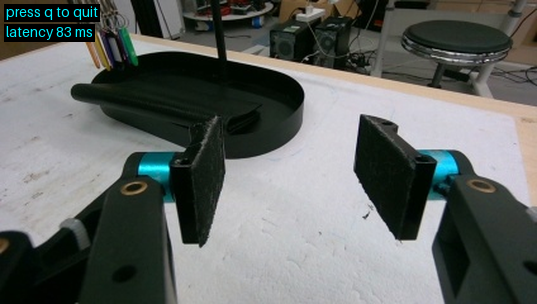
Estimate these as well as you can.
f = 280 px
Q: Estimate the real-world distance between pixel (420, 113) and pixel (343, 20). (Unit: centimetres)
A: 159.4 cm
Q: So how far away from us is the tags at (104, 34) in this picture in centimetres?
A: 31.0 cm
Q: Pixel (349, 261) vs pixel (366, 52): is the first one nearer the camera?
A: Yes
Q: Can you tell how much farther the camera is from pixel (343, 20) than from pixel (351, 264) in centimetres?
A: 150.4 cm
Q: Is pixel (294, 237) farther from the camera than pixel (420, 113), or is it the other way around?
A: Pixel (420, 113)
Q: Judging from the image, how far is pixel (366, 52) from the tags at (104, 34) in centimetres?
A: 198.2 cm
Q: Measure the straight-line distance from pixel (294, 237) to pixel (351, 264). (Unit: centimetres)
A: 4.4 cm
